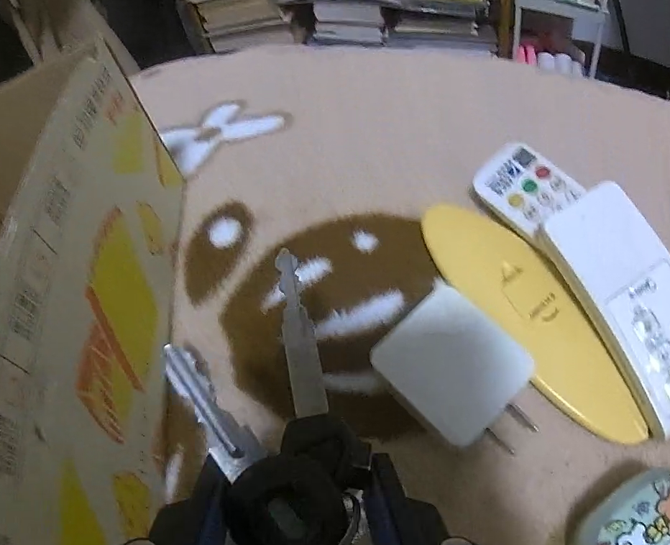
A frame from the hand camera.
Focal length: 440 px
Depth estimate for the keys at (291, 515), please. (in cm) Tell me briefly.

Looks like 9.4cm.

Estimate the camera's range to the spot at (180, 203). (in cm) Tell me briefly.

It's about 24.3cm away.

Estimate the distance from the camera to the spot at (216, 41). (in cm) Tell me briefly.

The spot at (216, 41) sits about 91.3cm away.

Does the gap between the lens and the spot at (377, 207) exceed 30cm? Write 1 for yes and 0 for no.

0

